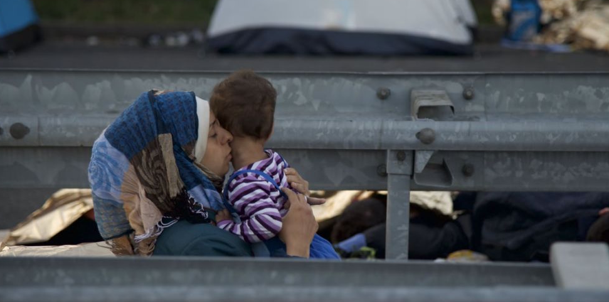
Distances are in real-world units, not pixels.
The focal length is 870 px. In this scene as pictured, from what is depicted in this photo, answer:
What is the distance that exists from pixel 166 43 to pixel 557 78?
9.55 metres

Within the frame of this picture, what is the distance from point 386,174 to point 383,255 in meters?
1.21

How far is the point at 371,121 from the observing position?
3.30m

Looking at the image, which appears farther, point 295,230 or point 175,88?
point 175,88

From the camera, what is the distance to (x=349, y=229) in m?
4.85

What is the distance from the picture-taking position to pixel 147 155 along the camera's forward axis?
276 cm

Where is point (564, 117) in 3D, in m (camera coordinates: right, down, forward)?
(1.11, -0.15, 3.70)

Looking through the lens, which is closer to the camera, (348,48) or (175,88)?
(175,88)

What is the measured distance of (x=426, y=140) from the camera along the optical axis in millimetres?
3233

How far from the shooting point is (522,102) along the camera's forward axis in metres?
3.84

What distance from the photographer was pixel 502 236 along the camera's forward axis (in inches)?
178

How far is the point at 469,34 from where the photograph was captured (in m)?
9.93

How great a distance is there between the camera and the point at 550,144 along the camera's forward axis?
127 inches

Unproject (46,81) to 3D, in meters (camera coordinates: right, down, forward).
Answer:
(-1.15, -0.31, 3.90)

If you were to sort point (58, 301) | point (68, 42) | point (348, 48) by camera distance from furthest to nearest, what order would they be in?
point (68, 42), point (348, 48), point (58, 301)

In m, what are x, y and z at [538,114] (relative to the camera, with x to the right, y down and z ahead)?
(1.03, -0.16, 3.79)

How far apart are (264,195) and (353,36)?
6.94 m

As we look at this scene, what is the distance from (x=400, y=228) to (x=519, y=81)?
0.98 meters

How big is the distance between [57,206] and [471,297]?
12.2 ft

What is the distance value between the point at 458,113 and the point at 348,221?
51.0 inches

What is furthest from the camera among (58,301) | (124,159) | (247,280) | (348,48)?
(348,48)

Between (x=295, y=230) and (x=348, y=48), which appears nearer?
(x=295, y=230)

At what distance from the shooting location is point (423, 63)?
29.6 feet
